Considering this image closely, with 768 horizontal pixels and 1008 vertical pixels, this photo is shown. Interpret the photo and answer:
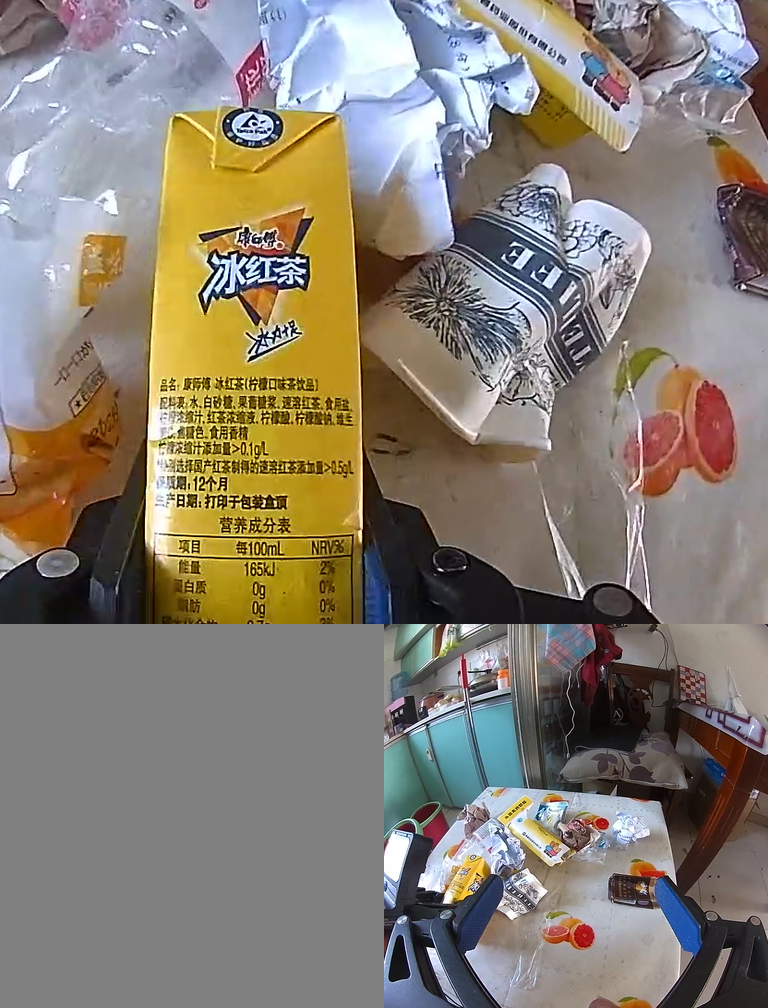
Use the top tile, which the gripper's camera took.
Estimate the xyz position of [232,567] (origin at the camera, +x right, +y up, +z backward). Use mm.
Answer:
(-22, -40, -80)

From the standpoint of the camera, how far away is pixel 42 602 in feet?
0.20

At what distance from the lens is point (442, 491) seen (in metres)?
0.16

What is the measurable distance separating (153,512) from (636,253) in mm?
141

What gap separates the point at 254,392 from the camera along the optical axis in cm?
9.0

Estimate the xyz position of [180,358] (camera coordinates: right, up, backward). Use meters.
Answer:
(-0.033, -0.008, -0.088)

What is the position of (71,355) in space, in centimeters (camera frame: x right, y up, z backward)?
(-5.6, -0.8, -9.2)

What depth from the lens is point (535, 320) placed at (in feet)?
0.44

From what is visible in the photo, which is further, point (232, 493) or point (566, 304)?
point (566, 304)

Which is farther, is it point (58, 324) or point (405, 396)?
point (405, 396)

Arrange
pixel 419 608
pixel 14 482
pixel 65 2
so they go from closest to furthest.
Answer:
pixel 419 608 → pixel 14 482 → pixel 65 2

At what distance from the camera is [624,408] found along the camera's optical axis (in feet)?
0.63

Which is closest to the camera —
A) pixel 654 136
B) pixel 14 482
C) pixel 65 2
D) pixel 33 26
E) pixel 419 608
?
pixel 419 608

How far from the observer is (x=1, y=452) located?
93 millimetres

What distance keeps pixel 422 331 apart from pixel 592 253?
54mm

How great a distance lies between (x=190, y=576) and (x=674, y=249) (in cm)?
23.1

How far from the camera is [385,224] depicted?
131 millimetres

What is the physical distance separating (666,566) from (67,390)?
0.20m

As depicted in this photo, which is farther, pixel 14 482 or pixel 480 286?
pixel 480 286

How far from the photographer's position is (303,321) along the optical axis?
0.315ft

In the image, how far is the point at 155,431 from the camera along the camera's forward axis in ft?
0.28

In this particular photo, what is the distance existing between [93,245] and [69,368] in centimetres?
2.4

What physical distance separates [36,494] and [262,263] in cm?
7.3
